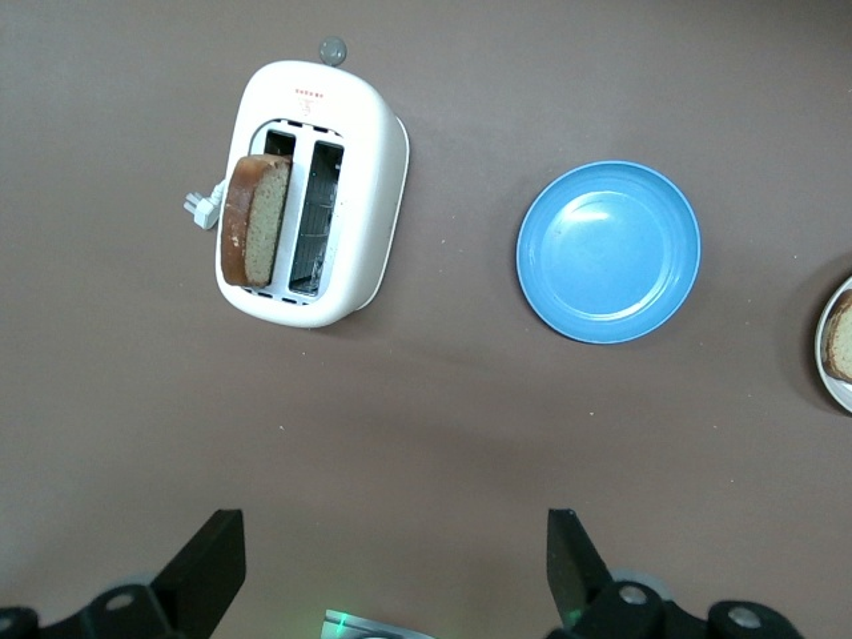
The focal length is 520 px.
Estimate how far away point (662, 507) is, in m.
0.63
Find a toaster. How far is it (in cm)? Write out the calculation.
Position in the image: (309, 112)
Edges: (284, 323), (337, 68)
Apparent size = √((337 − 284)² + (323 − 68)²) = 260 px
True size ≈ 21.6 cm
Distance = focal length × true size / apparent size = 520 × 21.6 / 260 = 43.2 cm
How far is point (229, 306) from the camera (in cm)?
62.0
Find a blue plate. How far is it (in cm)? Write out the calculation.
Position in the image: (610, 238)
Edges: (517, 252), (699, 252)
Apparent size = 699 − 517 = 182 px
True size ≈ 19.7 cm
Distance = focal length × true size / apparent size = 520 × 19.7 / 182 = 56.3 cm
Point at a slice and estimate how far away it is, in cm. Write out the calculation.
Position in the image: (253, 213)
Edges: (241, 286), (262, 154)
Apparent size = √((262 − 241)² + (286 − 154)²) = 134 px
True size ≈ 10.1 cm
Distance = focal length × true size / apparent size = 520 × 10.1 / 134 = 39.2 cm
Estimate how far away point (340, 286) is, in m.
0.44
